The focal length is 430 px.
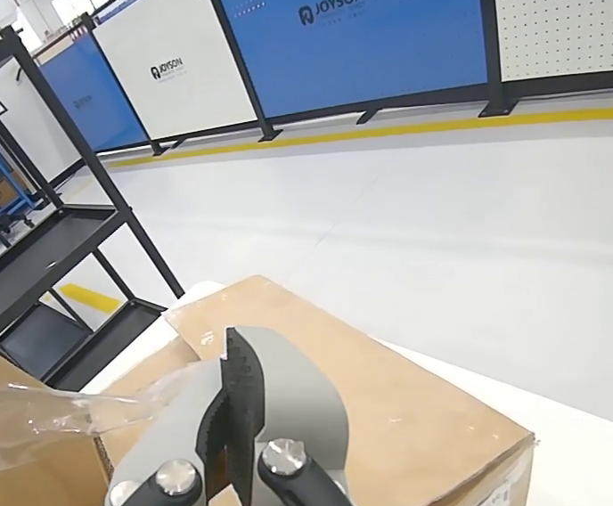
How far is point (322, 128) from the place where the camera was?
3.060m

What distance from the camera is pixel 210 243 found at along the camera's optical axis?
7.457 ft

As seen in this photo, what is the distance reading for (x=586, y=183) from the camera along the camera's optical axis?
166.0 centimetres

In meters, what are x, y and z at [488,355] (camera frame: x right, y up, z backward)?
(0.481, -0.284, -1.196)

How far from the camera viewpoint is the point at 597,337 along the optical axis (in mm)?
1142

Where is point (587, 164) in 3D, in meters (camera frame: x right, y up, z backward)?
(0.999, 0.304, -1.745)

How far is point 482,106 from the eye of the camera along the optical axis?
244.8 cm

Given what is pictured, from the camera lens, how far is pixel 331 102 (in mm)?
2857

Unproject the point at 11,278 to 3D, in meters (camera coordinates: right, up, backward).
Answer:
(-0.630, -0.052, -0.839)

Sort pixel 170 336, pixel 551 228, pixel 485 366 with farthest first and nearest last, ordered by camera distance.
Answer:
pixel 551 228 → pixel 485 366 → pixel 170 336

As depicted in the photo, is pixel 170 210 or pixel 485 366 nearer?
pixel 485 366

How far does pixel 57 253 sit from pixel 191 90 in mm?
2786

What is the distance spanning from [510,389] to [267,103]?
2.937 m

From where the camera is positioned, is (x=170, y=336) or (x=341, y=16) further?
(x=341, y=16)

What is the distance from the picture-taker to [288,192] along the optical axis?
7.975ft

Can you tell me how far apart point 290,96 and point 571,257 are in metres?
2.089

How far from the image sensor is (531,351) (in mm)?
1166

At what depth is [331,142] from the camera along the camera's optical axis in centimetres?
279.2

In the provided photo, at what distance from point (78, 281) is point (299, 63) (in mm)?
1880

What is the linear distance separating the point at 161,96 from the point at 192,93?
343 mm

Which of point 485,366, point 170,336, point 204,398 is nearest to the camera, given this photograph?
point 204,398

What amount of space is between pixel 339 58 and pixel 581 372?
6.969 feet

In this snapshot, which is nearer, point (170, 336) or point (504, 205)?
point (170, 336)
